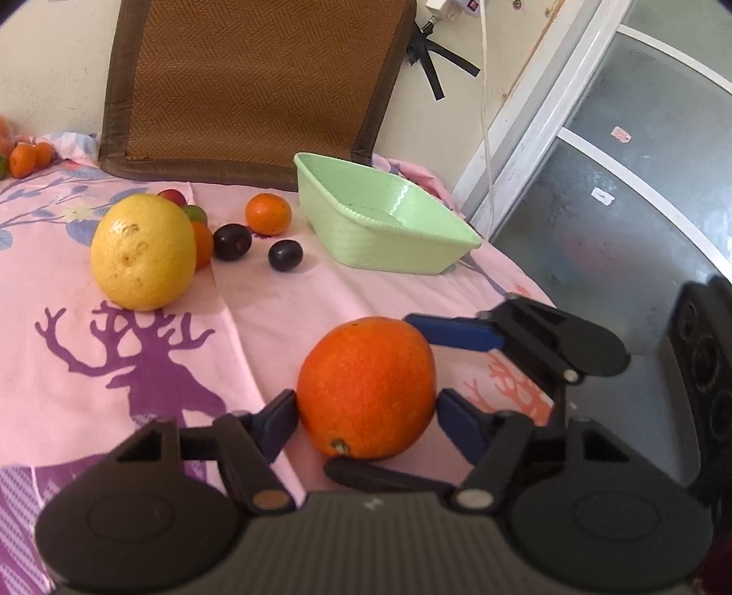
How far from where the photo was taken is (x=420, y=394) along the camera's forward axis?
12.7cm

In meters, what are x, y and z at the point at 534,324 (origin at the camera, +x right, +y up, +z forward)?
(0.094, -0.014, 0.175)

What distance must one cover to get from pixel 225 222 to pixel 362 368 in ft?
0.694

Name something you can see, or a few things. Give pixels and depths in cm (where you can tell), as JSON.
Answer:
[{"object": "large orange", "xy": [367, 387], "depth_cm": 12.0}, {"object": "light green basket", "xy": [387, 220]}, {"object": "glass door", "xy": [619, 183]}, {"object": "big yellow citrus", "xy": [142, 252], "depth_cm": 14.2}]

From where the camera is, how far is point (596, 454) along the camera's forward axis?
7.1 cm

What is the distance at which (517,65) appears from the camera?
0.506 metres

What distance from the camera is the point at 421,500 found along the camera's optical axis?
56mm

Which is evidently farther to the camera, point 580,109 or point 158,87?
point 580,109

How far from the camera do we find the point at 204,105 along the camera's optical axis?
13.43 inches

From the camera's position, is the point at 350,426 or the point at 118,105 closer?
the point at 350,426

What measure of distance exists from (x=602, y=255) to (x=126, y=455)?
0.607 m

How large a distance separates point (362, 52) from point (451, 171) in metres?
0.328

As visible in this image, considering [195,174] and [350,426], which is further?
[195,174]

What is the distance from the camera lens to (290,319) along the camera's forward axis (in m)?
0.216

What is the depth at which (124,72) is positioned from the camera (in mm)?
257

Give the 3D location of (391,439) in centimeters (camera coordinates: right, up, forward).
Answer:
(0.9, -5.3, 12.1)

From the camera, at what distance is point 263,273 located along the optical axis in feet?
0.790

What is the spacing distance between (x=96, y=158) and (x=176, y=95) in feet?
0.391
